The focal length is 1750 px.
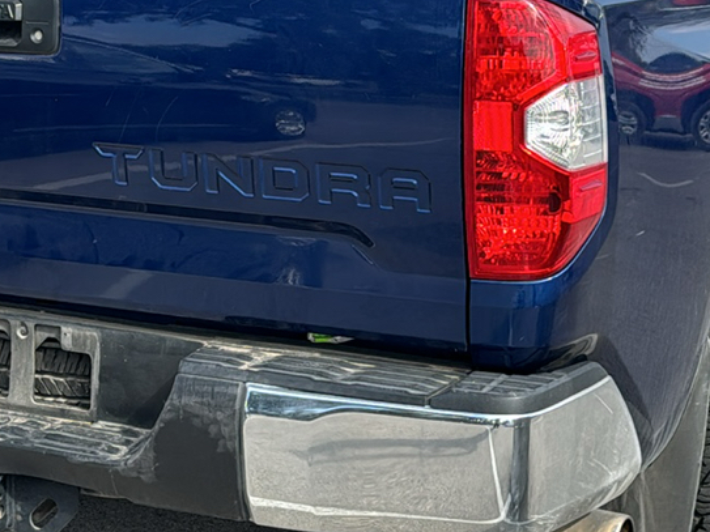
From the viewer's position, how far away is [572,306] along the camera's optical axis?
282cm

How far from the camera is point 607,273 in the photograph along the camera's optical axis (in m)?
2.88

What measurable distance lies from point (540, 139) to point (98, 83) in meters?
0.79

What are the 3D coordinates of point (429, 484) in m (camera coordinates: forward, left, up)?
(2.77, -0.12, -0.34)

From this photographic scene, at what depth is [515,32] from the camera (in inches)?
106

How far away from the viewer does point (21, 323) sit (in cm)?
321

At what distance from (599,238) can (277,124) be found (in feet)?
1.82

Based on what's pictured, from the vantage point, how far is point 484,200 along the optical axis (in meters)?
2.75

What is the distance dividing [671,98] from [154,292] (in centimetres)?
96

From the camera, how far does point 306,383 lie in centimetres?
284

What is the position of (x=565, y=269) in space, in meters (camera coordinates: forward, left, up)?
(2.79, -0.34, -0.01)

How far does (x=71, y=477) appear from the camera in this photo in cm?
307

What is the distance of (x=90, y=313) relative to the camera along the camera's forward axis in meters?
3.18

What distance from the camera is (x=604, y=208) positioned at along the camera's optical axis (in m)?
2.83

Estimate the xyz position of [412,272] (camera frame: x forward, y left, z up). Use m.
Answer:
(2.83, -0.09, -0.01)

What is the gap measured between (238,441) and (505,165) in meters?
0.63

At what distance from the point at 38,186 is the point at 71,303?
0.22m

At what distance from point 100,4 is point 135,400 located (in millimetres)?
695
